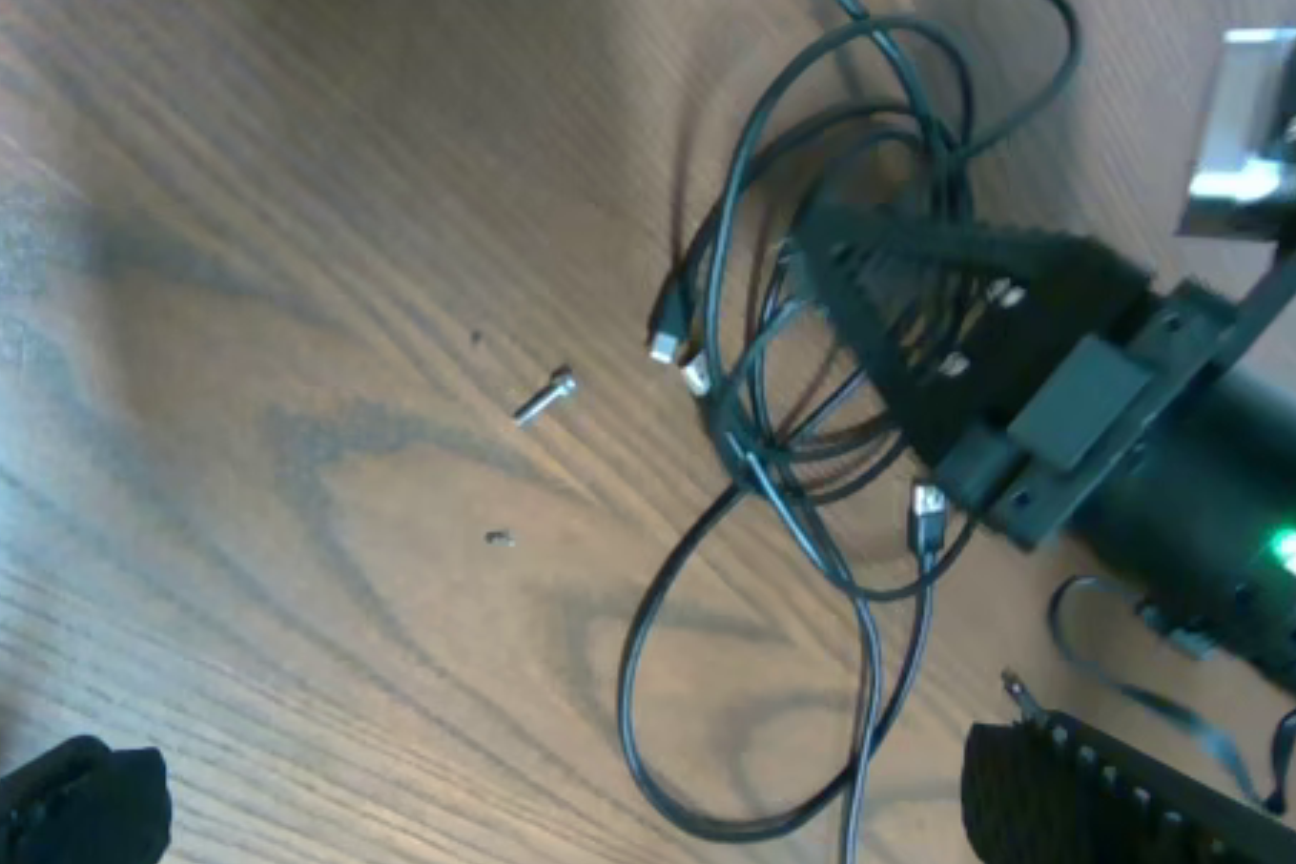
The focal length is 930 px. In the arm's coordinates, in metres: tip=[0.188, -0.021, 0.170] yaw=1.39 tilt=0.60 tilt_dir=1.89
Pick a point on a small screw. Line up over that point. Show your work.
Small screw: at (565, 384)
Spot straight below the gripper: (203, 463)
Error right in the picture ≈ 0.111 m
Error up in the picture ≈ 0.015 m
Picture right, in the arm's axes = (cos(yaw), sin(yaw)) = (cos(1.39), sin(1.39)) = (0.180, 0.984)
Picture up, in the arm's axes = (-sin(yaw), cos(yaw)) = (-0.984, 0.180)
Move = error right × picture right + error up × picture up = 0.111 × (0.180, 0.984) + 0.015 × (-0.984, 0.180) = (0.005, 0.112) m
Target = tip + move = (0.188, -0.021) + (0.005, 0.112) = (0.193, 0.091) m
Distance to move = √(0.005² + 0.112²) = 0.112 m
Already lined up (within 0.02 m)? 0.112 ≥ 0.02, so no
